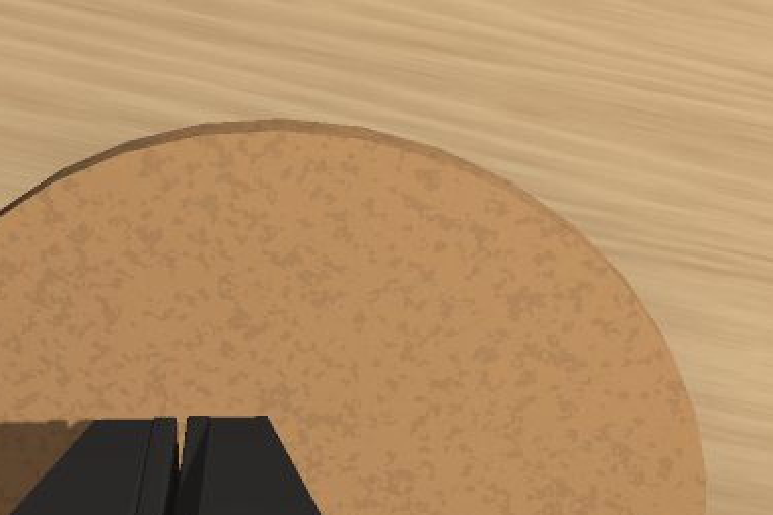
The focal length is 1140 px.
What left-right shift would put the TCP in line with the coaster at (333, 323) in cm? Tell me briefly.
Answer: Estimate: 1.6cm right.
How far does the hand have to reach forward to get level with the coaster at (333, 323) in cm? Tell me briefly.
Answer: That'd be 1.9cm.
